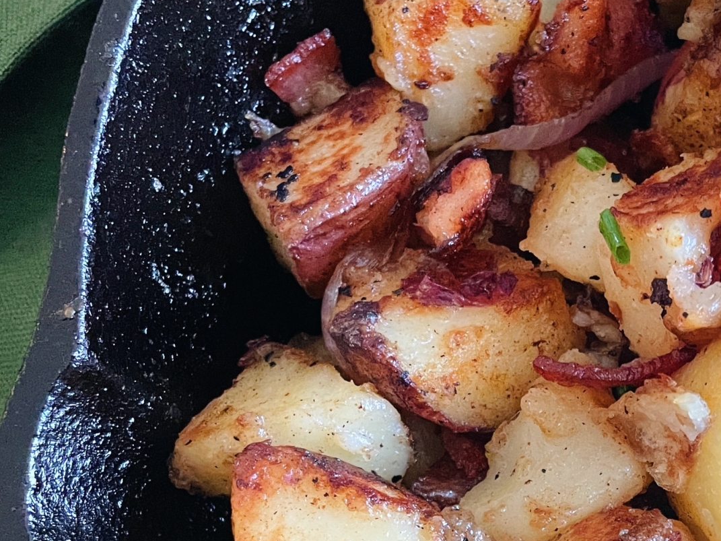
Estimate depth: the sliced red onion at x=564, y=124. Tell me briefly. The sliced red onion at x=564, y=124 has a depth from the camera of 30.8 cm.
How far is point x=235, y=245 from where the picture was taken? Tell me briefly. From where the picture was taken, point x=235, y=245 is about 30.2 cm away.
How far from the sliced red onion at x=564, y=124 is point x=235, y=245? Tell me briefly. The sliced red onion at x=564, y=124 lies at a distance from point x=235, y=245 of about 4.8 cm.
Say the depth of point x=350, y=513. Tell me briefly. In camera coordinates, point x=350, y=513 has a depth of 27.7 cm.
